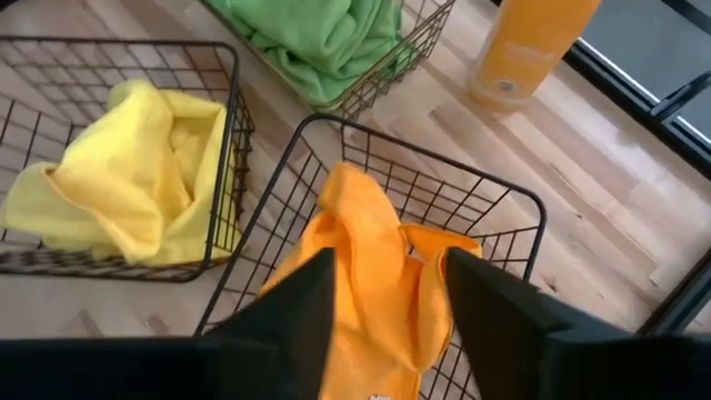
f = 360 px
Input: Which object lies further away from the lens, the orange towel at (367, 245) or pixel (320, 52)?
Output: The farther one is pixel (320, 52).
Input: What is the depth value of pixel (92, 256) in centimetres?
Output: The depth is 34.6 cm.
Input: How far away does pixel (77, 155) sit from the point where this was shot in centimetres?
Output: It's about 27.4 cm away.
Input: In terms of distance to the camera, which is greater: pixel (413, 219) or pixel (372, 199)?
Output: Pixel (413, 219) sits farther back.
